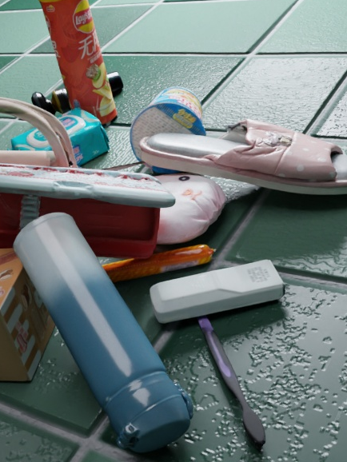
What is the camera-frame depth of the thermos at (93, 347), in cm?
63.2
